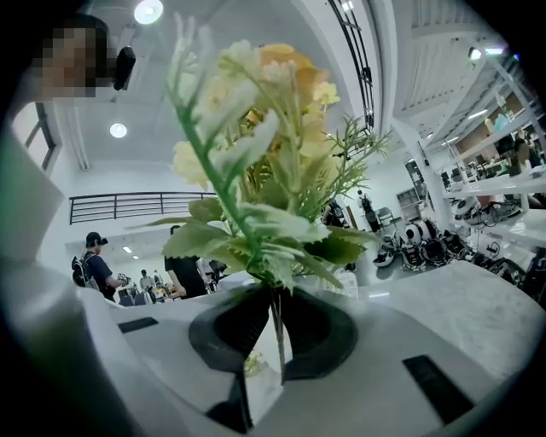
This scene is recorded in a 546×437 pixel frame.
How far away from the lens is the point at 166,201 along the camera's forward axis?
3.548m

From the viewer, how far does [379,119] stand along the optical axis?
6.447ft

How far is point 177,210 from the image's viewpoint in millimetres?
3732

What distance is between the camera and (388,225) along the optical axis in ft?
12.448

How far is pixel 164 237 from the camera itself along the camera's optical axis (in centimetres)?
361.0

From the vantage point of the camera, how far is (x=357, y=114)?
3.864 m

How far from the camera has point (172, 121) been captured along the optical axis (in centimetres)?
306.4

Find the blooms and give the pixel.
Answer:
(295, 72)

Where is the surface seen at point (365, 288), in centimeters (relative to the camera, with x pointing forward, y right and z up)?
(45.6, 39.1, -30.0)

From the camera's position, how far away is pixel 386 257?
1.751 m
